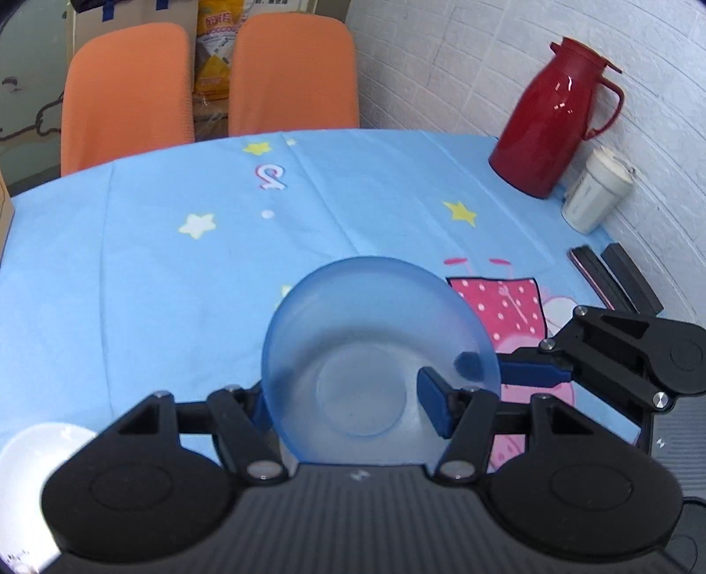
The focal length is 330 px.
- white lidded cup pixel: 595,194
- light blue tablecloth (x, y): 154,274
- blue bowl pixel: 366,335
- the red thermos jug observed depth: 419 mm
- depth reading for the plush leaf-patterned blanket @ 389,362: plush leaf-patterned blanket not visible
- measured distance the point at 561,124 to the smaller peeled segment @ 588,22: not in view
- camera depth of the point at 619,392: 93 mm
